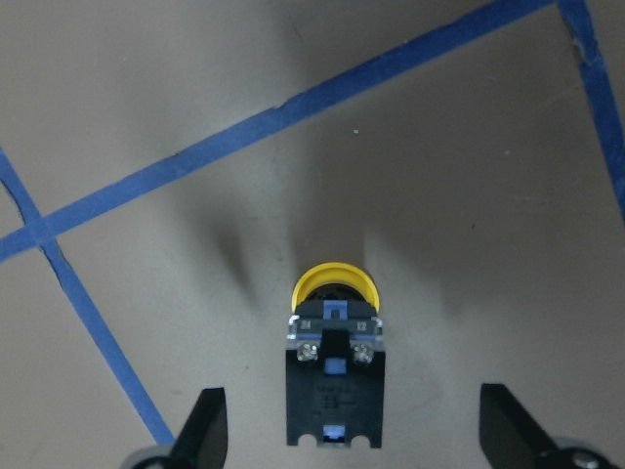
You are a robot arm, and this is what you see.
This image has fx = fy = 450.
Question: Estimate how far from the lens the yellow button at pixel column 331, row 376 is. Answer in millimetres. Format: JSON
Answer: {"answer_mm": 148}

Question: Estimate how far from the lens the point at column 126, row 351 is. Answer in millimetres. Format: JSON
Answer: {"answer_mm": 211}

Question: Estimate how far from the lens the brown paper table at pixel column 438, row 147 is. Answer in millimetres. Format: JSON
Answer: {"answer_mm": 183}

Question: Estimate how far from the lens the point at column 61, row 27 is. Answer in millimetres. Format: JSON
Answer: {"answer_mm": 176}

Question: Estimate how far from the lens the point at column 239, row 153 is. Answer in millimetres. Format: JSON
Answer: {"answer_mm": 186}

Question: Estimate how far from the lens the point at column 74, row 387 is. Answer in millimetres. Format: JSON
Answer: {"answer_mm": 217}

